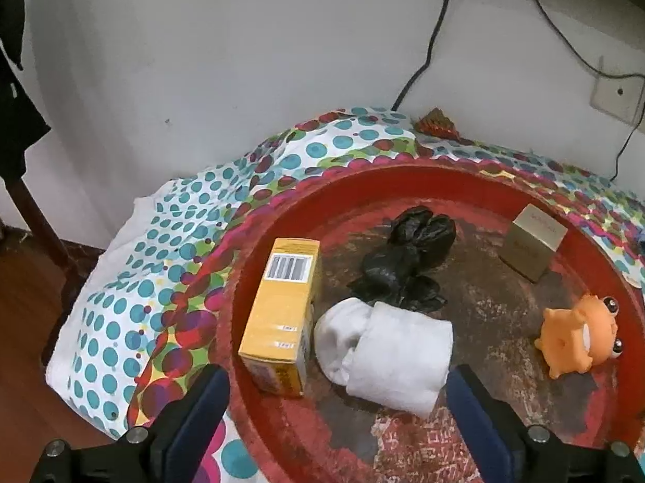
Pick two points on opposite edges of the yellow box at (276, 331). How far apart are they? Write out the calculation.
Actual size ~ 9.5 cm
Edges: (269, 391), (289, 238)
Apparent size = sqrt((289 - 269)**2 + (391 - 238)**2) = 154 px
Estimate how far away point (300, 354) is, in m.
0.165
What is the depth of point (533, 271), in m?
0.239
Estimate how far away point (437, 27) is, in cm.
30.1
